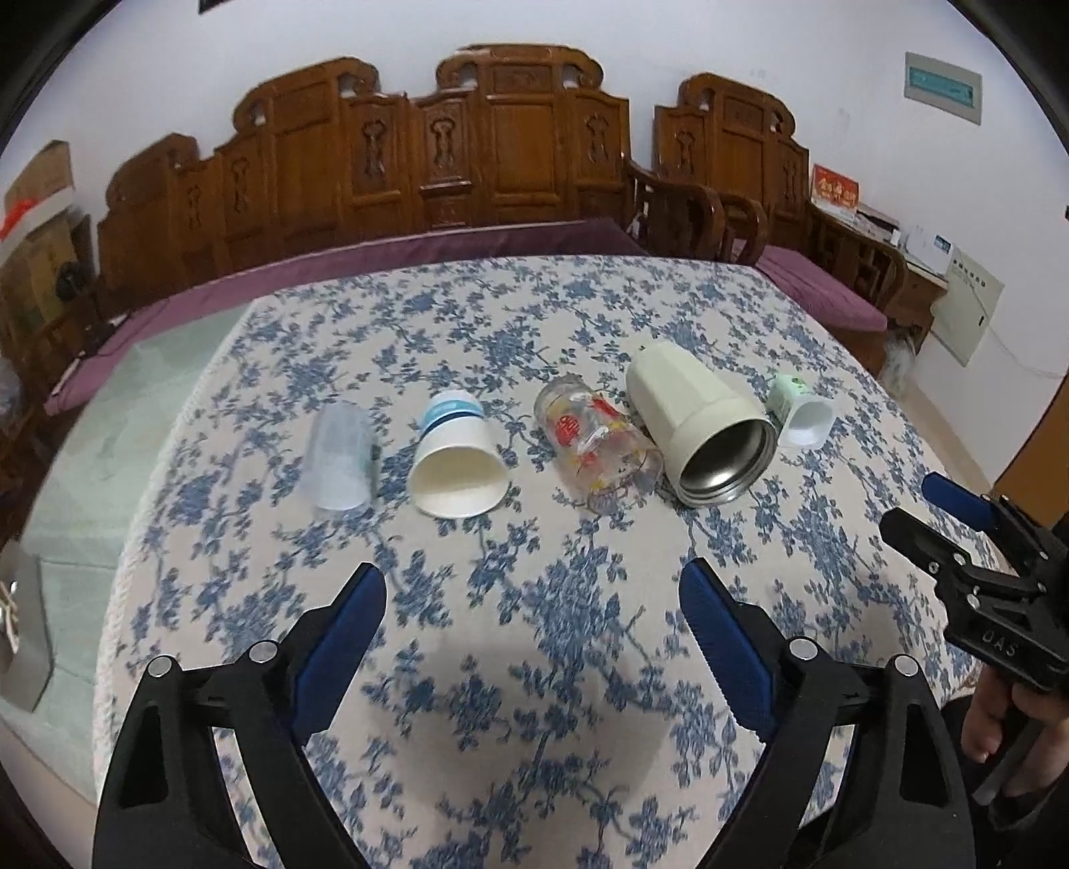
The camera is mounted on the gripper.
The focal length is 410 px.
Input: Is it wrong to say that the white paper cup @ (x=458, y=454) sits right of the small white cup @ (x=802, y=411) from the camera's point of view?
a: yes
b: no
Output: a
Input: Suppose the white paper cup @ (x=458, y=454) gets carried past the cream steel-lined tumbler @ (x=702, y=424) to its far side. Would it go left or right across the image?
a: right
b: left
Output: a
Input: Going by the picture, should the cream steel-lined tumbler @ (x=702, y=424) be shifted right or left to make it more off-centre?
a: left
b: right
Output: b
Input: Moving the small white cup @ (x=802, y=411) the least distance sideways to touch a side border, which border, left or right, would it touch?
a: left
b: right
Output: b
